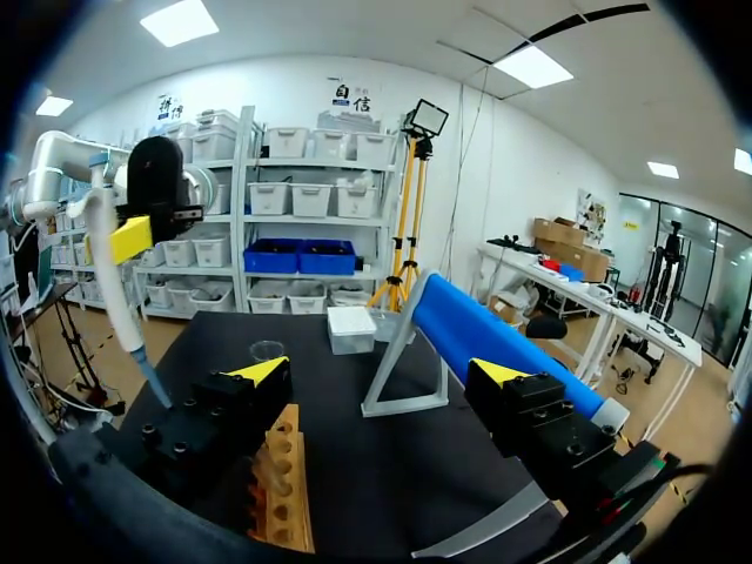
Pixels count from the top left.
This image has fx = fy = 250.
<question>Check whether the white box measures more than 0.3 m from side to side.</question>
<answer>Nope</answer>
